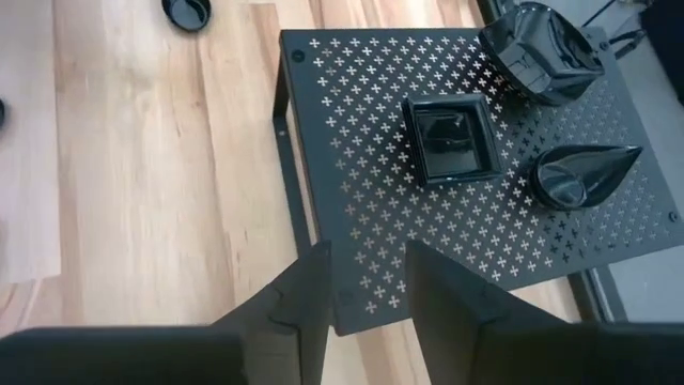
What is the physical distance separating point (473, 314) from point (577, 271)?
25.6 cm

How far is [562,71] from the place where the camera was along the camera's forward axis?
10.90 inches

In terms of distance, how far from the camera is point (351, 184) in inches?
9.37

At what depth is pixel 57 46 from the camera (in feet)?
1.136

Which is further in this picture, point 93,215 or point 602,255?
point 93,215

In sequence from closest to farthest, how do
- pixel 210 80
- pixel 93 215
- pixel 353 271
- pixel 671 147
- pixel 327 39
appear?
pixel 353 271
pixel 327 39
pixel 93 215
pixel 210 80
pixel 671 147

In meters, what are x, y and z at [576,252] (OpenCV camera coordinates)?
(0.184, 0.045, 0.268)

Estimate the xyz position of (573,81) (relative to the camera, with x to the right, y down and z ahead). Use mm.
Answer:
(187, -91, 276)

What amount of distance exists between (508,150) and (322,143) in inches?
5.98

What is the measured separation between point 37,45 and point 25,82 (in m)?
0.043

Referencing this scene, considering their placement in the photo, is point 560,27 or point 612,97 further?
point 612,97

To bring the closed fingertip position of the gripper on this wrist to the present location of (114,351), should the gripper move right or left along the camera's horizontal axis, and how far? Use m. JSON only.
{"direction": "left", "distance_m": 0.034}

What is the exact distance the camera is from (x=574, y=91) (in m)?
0.274

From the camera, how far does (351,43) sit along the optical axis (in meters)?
0.266

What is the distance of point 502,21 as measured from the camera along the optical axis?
0.907 feet

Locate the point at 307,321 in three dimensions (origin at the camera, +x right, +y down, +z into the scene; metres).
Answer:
(-0.006, 0.022, 0.062)

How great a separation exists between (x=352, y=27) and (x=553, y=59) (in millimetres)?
245

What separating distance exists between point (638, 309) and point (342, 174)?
1805 mm

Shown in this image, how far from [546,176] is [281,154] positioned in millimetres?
247

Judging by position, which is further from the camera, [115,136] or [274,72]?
[274,72]

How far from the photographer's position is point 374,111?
257 mm

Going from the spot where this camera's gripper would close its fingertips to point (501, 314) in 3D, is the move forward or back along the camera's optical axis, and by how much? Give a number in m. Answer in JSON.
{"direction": "back", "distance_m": 0.047}

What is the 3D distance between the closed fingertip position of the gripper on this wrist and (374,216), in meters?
0.128

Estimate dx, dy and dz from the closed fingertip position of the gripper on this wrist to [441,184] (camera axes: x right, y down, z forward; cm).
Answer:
(5.8, -2.6, 12.4)

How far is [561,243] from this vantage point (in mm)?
267

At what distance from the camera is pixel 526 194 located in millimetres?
271

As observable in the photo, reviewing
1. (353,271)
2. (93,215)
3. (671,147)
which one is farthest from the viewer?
(671,147)
